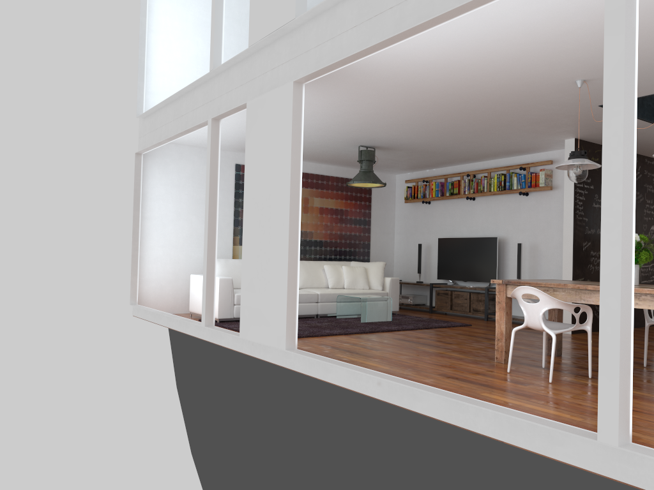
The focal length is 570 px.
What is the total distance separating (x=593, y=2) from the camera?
349 cm

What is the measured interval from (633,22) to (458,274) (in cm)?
709

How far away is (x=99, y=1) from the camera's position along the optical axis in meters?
8.40

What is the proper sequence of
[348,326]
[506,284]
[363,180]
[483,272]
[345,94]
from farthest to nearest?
1. [483,272]
2. [363,180]
3. [348,326]
4. [345,94]
5. [506,284]

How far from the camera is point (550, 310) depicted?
550 centimetres

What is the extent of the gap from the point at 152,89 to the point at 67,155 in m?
1.83

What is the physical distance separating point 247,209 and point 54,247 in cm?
495

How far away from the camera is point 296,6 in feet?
14.5

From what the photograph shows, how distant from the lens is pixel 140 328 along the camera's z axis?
30.1 ft

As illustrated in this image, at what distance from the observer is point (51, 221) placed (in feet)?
28.0

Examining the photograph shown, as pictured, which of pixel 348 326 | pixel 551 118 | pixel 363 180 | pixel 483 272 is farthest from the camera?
pixel 483 272

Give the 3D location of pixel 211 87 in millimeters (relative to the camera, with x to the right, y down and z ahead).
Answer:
(-1213, -1656, 5957)

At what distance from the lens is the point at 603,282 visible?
2331 millimetres

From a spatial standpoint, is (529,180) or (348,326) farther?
(529,180)

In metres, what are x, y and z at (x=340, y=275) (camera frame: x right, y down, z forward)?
(0.20, 0.47, 8.77)

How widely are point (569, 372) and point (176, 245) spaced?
570cm

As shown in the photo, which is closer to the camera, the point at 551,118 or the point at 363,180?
the point at 551,118

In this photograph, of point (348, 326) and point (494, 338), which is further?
point (348, 326)

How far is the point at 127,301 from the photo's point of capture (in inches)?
362

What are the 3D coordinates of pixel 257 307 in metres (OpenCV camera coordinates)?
(-0.58, 0.52, 4.76)

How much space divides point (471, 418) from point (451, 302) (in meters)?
6.31

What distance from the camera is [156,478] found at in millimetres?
7923

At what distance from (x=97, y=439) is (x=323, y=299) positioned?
3.67 m
